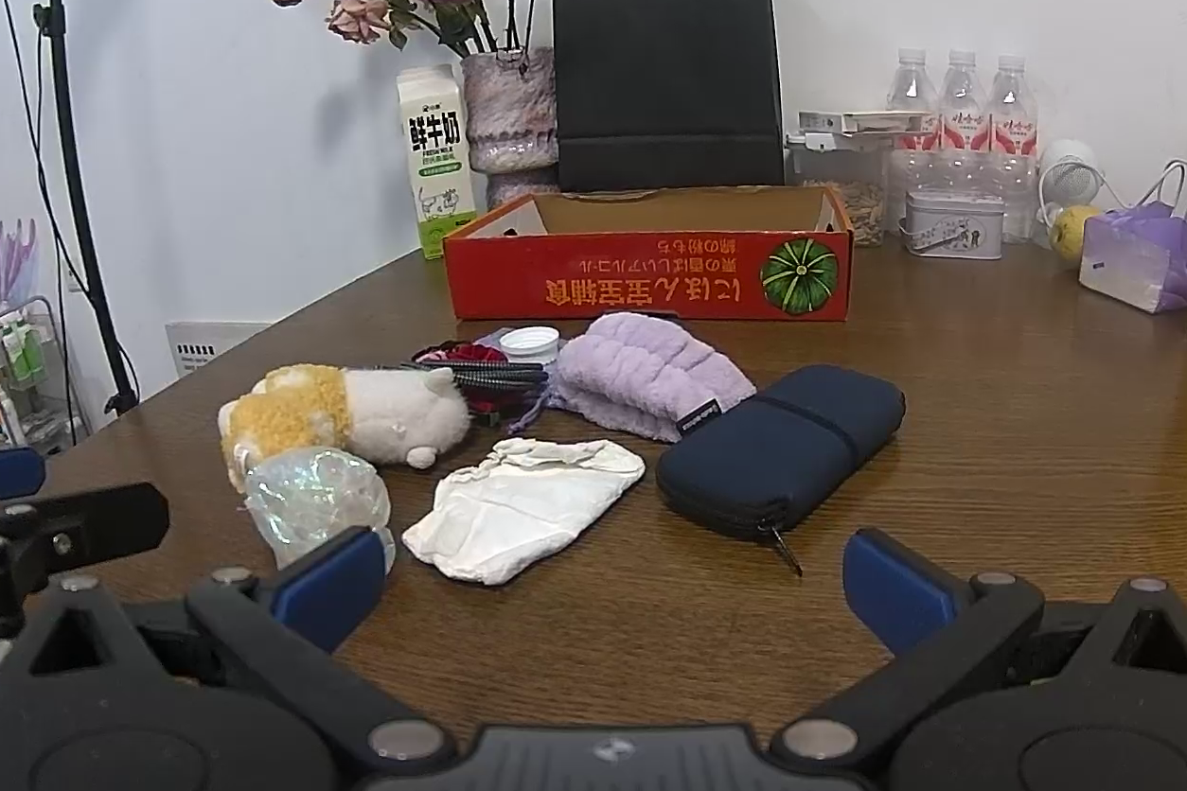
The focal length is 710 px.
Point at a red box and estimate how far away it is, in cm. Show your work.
Location: (727, 254)
Endpoints: (445, 252), (850, 253)
Apparent size = √((850 − 445)² + (253 − 252)²) = 405 px
Real size ≈ 32.4 cm
Depth = focal length × real size ÷ apparent size = 710 × 32.4 ÷ 405 = 56.8 cm
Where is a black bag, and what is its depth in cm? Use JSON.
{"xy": [669, 96], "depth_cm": 73.9}
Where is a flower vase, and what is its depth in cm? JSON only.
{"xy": [506, 88], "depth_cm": 77.3}
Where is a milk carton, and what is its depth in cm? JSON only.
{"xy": [433, 114], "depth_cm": 77.7}
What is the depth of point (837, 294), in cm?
51.7
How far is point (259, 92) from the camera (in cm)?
101.3
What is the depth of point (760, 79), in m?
0.696
